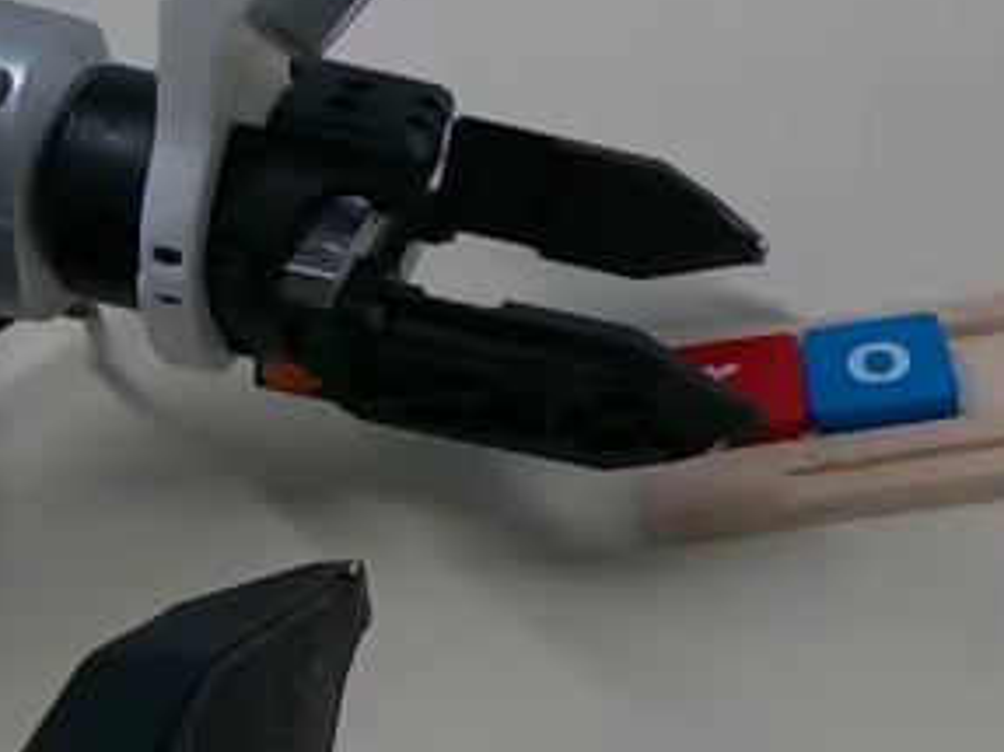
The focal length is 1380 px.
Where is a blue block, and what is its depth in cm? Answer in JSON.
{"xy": [879, 372], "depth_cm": 28.7}
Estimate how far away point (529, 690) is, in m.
0.25
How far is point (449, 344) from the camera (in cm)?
24.0
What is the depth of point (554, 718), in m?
0.24
